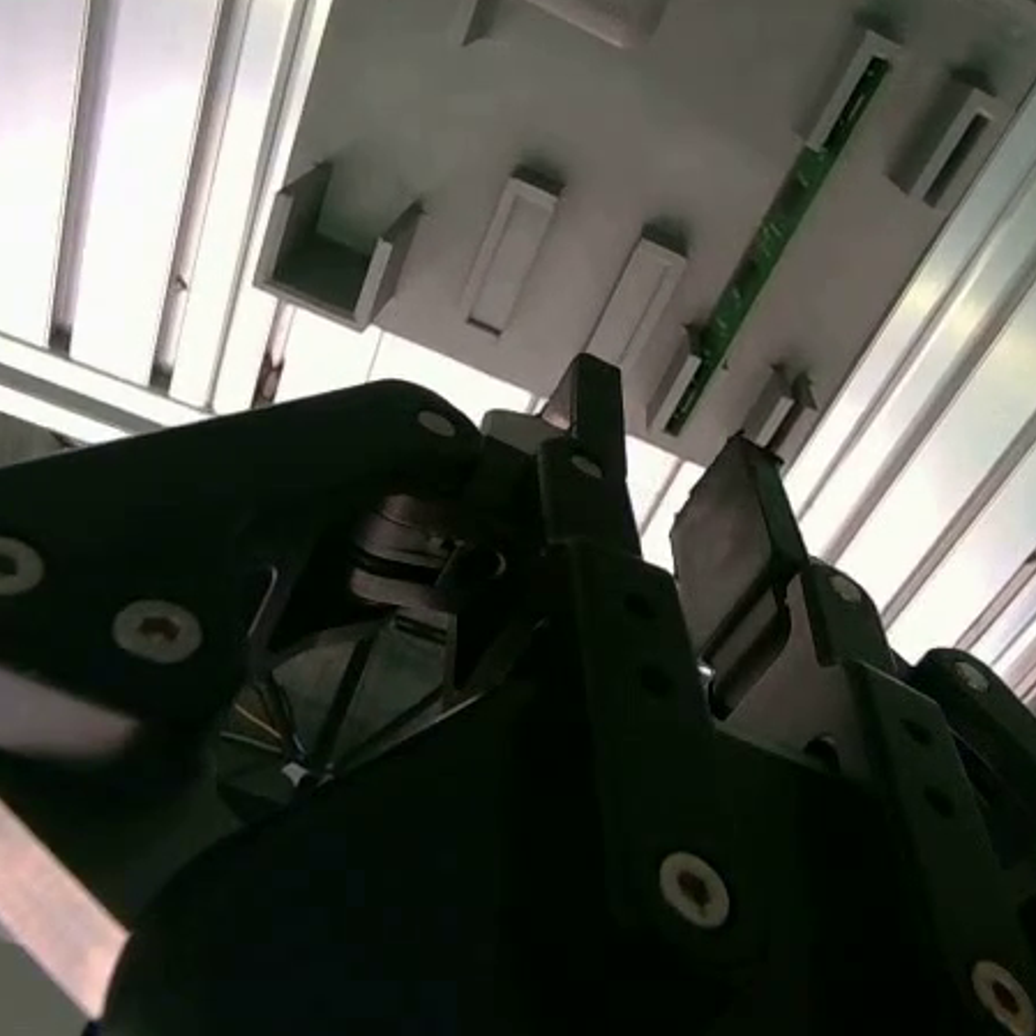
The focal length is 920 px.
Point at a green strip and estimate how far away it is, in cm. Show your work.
Location: (813, 167)
Endpoints: (667, 422), (874, 57)
Size in pixels = sqrt((874 - 667)^2 + (422 - 57)^2) = 420 px
Physical size ≈ 13.2 cm
Depth = focal length * physical size / size in pixels = 920 * 13.2 / 420 = 28.9 cm
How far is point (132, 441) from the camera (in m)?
0.086
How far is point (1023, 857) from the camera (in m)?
0.104
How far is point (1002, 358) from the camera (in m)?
0.337
